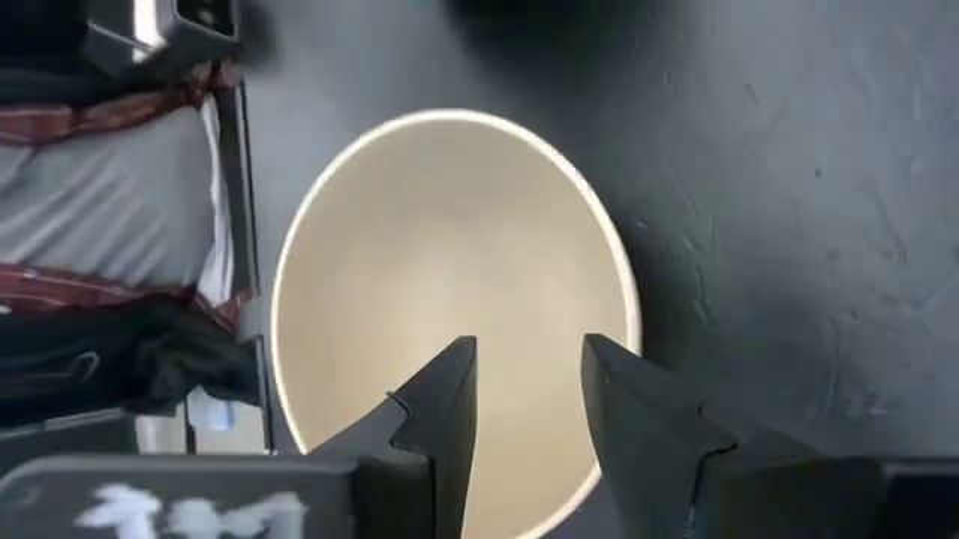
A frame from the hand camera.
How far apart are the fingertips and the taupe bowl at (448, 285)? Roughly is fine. 12 centimeters
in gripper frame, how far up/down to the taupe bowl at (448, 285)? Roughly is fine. down: 3 centimeters
